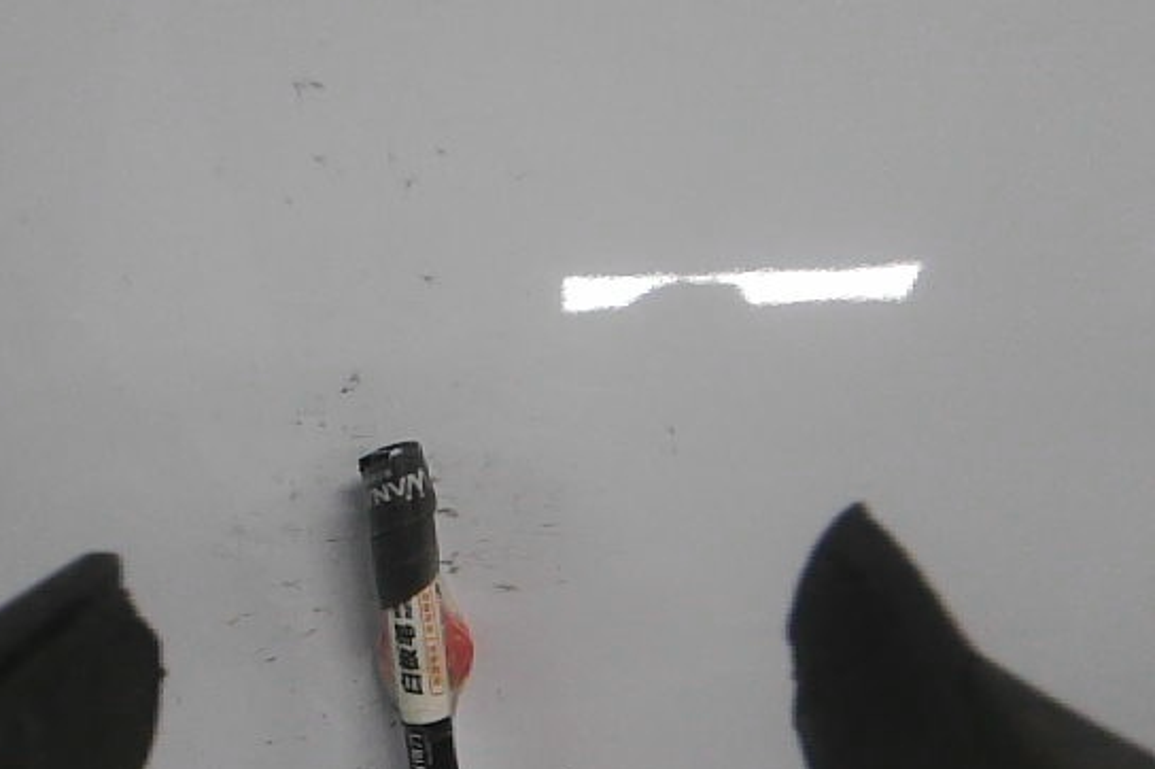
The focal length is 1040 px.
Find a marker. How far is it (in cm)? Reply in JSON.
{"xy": [398, 483], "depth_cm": 30.7}
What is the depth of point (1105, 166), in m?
0.326
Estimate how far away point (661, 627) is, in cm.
34.0
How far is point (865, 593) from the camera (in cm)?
9.9
